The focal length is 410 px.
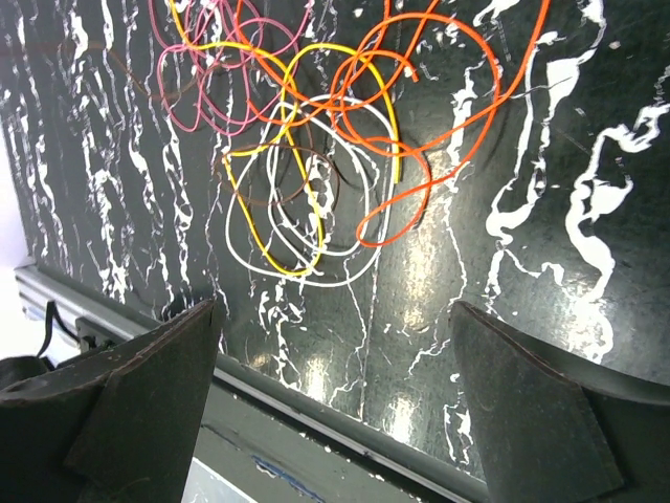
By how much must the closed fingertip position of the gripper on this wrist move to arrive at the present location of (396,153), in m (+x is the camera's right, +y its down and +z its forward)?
(0.033, -0.076, 0.079)

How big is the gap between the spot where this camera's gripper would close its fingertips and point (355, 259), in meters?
0.141

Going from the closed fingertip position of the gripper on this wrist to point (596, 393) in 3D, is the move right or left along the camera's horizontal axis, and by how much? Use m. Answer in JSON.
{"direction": "right", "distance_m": 0.044}

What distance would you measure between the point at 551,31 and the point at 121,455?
23.4 cm

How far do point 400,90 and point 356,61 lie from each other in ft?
0.116

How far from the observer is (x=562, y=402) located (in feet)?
0.247

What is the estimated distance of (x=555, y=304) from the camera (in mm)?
223

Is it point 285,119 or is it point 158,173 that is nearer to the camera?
point 285,119

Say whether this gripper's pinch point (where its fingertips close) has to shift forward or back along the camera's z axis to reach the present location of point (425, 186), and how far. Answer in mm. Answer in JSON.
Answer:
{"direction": "forward", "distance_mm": 88}

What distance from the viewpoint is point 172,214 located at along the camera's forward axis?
393mm

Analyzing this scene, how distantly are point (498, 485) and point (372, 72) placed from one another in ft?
0.727

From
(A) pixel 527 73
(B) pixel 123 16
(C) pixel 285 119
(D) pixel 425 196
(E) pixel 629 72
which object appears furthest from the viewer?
(B) pixel 123 16

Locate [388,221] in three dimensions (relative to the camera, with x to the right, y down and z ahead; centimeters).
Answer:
(3.2, -2.2, 26.6)

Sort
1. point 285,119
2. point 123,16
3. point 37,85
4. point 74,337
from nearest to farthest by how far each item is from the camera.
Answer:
point 285,119
point 123,16
point 37,85
point 74,337

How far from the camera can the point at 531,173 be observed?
8.39 inches

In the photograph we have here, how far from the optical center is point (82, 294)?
0.561 meters

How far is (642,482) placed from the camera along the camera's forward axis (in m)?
0.060

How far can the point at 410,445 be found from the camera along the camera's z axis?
304 millimetres

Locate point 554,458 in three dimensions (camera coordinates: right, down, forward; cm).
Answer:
(4.2, 3.9, 7.8)

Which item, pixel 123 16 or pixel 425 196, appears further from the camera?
pixel 123 16

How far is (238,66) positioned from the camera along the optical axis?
302 millimetres

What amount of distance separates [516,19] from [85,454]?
23.8 cm

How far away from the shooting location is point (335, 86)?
0.261 m

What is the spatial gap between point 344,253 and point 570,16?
0.177m

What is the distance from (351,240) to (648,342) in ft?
0.581

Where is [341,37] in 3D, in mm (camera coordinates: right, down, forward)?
(2, -135, 252)

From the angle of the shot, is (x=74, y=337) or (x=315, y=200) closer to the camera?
(x=315, y=200)
